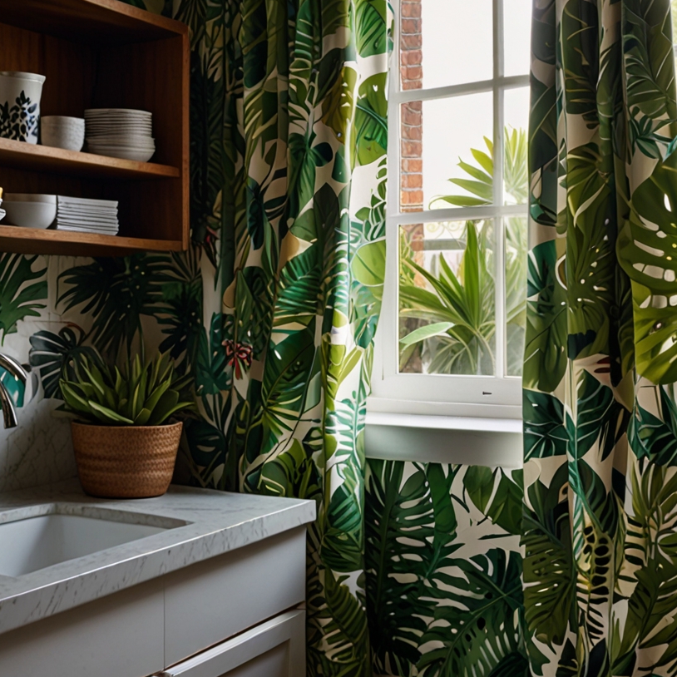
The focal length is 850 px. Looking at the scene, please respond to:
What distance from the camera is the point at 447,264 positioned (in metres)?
2.11

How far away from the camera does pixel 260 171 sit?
81.3 inches

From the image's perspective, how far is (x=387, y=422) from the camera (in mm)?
2033

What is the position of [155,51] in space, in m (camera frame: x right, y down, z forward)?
(-0.45, -0.70, 2.07)

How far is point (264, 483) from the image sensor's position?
6.64ft

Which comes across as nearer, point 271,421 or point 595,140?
point 595,140

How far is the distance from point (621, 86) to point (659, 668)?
109 centimetres

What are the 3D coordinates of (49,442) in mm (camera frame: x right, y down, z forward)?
(-707, 255, 2095)

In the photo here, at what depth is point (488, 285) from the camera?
206 centimetres

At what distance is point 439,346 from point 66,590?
1118mm

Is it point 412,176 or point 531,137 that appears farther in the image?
point 412,176

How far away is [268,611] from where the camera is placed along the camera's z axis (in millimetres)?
1774

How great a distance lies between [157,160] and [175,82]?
19 cm

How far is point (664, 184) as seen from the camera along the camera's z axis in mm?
1561

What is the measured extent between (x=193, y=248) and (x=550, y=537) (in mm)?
1139

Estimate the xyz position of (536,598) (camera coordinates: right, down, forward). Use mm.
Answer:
(405, 530, 1749)

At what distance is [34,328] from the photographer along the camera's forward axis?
2057 mm

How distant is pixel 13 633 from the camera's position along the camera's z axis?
1233 millimetres

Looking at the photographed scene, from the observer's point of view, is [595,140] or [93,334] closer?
[595,140]

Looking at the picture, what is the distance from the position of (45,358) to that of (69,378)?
0.10 meters

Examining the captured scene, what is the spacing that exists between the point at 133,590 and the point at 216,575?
221mm
